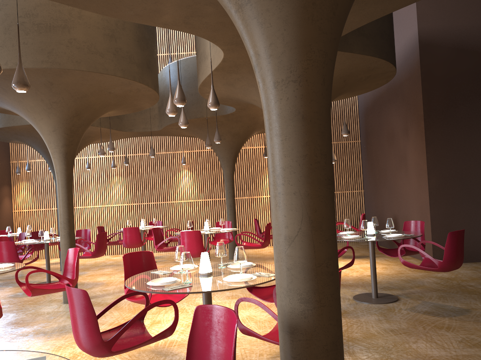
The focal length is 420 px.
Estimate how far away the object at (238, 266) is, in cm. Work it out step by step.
Opposite edges: (227, 267), (255, 264)
Actual span ≈ 32.0 cm
Apparent span = sqrt((255 - 227)^2 + (267 - 264)^2) = 28 px
Distance = focal length * actual span / apparent span = 420 * 32.0 / 28 = 480.0 cm
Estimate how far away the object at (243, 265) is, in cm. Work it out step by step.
Opposite edges: (227, 267), (254, 263)
Actual span ≈ 31.2 cm
Apparent span = sqrt((254 - 227)^2 + (267 - 263)^2) = 27 px
Distance = focal length * actual span / apparent span = 420 * 31.2 / 27 = 485.3 cm
